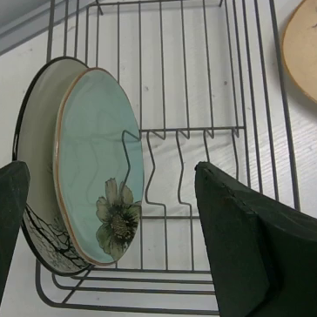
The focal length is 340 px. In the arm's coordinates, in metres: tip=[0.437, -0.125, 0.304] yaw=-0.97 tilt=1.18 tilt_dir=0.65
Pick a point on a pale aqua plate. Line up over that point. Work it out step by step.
Pale aqua plate: at (98, 154)
Where the gripper would land: (147, 210)
Offset right in the picture ≈ -0.041 m
Offset up in the picture ≈ 0.049 m
Picture right, in the arm's axes = (cos(yaw), sin(yaw)) = (cos(-0.97), sin(-0.97)) = (0.565, -0.825)
Picture up, in the arm's axes = (-sin(yaw), cos(yaw)) = (0.825, 0.565)
Move = offset right × picture right + offset up × picture up = -0.041 × (0.565, -0.825) + 0.049 × (0.825, 0.565) = (0.017, 0.062) m
Goal = tip + move = (0.437, -0.125) + (0.017, 0.062) = (0.454, -0.063) m
Distance to move = √(0.017² + 0.062²) = 0.064 m
Lined up to begin with (within 0.02 m)? 0.064 ≥ 0.02, so no
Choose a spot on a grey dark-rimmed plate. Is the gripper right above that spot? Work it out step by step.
Grey dark-rimmed plate: at (37, 145)
Where the gripper would land: (147, 210)
Offset right in the picture ≈ -0.073 m
Offset up in the picture ≈ 0.039 m
Picture right, in the arm's axes = (cos(yaw), sin(yaw)) = (cos(-0.97), sin(-0.97)) = (0.565, -0.825)
Picture up, in the arm's axes = (-sin(yaw), cos(yaw)) = (0.825, 0.565)
Move = offset right × picture right + offset up × picture up = -0.073 × (0.565, -0.825) + 0.039 × (0.825, 0.565) = (-0.009, 0.082) m
Goal = tip + move = (0.437, -0.125) + (-0.009, 0.082) = (0.428, -0.043) m
Distance to move = √((-0.009)² + 0.082²) = 0.082 m
Lined up (within 0.02 m)? 0.082 ≥ 0.02, so no
